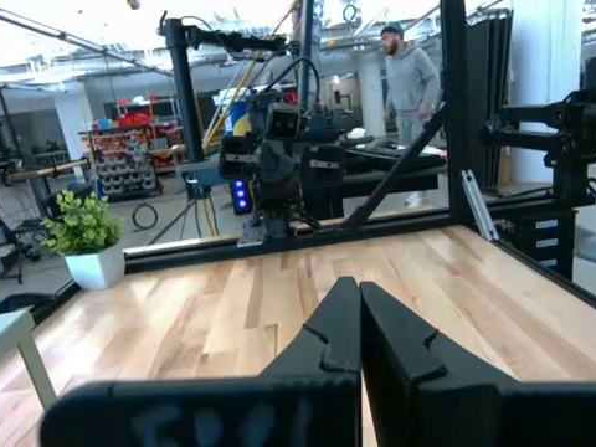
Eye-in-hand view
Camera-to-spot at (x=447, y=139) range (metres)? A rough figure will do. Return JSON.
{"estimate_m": 0.94}
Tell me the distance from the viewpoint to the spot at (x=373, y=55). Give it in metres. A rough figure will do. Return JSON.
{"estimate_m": 4.52}
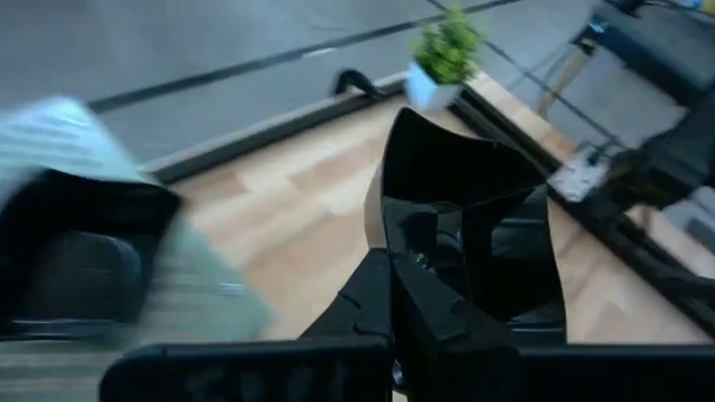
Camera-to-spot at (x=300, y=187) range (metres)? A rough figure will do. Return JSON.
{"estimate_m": 0.47}
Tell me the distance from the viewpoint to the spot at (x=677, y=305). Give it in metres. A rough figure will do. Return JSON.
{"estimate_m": 0.51}
